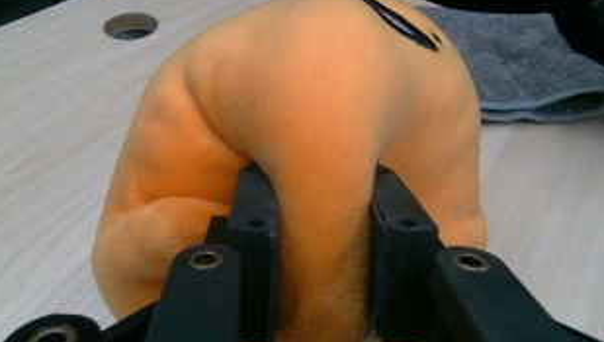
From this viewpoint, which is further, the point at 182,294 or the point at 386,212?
the point at 386,212

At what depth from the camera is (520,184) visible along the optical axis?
29.7 centimetres

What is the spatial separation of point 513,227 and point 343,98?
0.758 ft

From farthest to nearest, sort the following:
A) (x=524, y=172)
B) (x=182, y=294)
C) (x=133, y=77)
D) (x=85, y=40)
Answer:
(x=85, y=40)
(x=133, y=77)
(x=524, y=172)
(x=182, y=294)

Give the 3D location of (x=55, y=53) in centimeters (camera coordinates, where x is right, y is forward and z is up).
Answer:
(-21.0, 34.8, 10.0)

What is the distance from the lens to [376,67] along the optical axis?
0.287 ft

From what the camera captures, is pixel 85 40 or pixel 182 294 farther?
pixel 85 40

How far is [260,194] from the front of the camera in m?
0.09

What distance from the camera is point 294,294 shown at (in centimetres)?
8.7

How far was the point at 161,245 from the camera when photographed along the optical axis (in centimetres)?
9.7

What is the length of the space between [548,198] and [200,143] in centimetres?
27.1

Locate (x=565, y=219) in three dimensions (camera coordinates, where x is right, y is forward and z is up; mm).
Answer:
(169, 281, -31)

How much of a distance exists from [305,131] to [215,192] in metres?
0.03

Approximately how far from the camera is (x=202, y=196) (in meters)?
0.10

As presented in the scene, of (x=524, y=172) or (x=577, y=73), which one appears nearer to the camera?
(x=524, y=172)

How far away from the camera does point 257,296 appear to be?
0.251ft

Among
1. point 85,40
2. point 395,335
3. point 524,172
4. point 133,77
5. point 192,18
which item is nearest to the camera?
point 395,335

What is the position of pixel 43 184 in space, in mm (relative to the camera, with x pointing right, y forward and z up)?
(-163, 257, -9)

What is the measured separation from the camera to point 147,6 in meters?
0.41

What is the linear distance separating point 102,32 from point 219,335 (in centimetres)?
39.3

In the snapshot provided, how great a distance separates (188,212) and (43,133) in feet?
0.80

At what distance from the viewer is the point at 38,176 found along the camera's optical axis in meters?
0.26

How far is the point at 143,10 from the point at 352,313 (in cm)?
40.6
